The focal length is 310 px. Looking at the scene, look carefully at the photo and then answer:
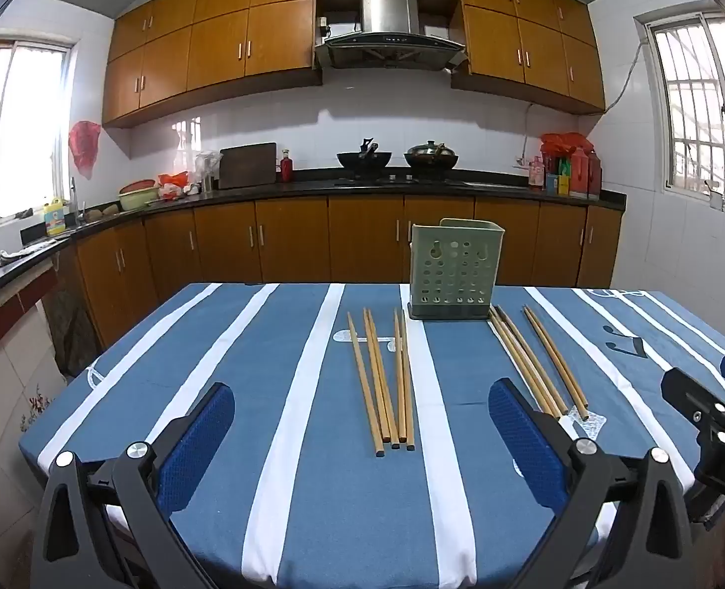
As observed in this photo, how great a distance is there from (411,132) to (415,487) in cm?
206.8

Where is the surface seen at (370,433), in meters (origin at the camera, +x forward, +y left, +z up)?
(0.256, -0.007, -0.124)

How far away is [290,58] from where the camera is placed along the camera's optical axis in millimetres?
1325

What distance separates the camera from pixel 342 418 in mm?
274

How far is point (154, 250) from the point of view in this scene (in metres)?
1.529

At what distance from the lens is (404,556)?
0.478ft

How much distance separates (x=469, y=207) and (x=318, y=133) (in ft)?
3.612

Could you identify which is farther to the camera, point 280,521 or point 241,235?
point 241,235

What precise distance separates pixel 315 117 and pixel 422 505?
6.958 ft

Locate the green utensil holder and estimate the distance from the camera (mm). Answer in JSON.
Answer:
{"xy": [455, 270], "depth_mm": 426}

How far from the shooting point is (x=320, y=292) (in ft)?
1.824

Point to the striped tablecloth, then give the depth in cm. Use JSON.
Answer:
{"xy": [343, 495], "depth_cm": 19.5}

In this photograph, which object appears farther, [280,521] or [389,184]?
[389,184]

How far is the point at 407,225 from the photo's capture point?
1524 millimetres

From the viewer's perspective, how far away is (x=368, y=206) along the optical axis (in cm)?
148.3

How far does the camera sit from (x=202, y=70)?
1.306m

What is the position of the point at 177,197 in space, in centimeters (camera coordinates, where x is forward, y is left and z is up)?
(177.2, 127.6, 67.1)

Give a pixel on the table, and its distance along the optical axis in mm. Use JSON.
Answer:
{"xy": [115, 395], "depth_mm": 264}

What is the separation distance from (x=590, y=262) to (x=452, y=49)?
5.133ft

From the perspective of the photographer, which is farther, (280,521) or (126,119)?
(126,119)
